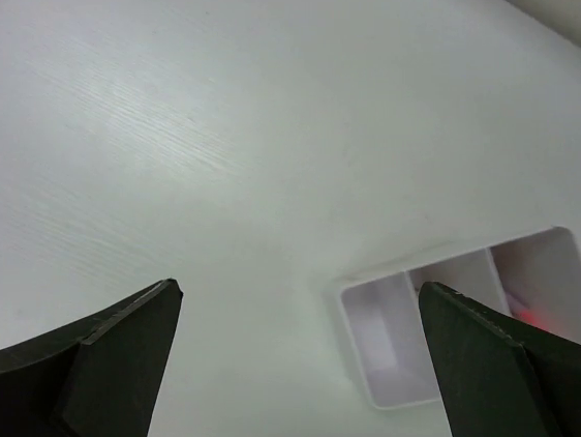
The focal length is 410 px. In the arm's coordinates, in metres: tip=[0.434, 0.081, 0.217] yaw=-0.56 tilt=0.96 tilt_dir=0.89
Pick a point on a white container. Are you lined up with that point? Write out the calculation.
White container: at (536, 272)
Going straight down, the gripper lands at: (261, 278)
Gap right in the image ≈ 0.195 m
Gap up in the image ≈ 0.005 m
Image right, in the arm's axes = (cos(yaw), sin(yaw)) = (cos(-0.56), sin(-0.56)) = (0.847, -0.531)
Image up, in the arm's axes = (-sin(yaw), cos(yaw)) = (0.531, 0.847)
Move = gap right * image right + gap up * image up = 0.195 * (0.847, -0.531) + 0.005 * (0.531, 0.847) = (0.168, -0.099) m
Goal = tip + move = (0.434, 0.081) + (0.168, -0.099) = (0.602, -0.018) m
Distance to move = sqrt(0.168^2 + (-0.099)^2) = 0.195 m
Lined up (within 0.02 m)? 0.195 >= 0.02, so no
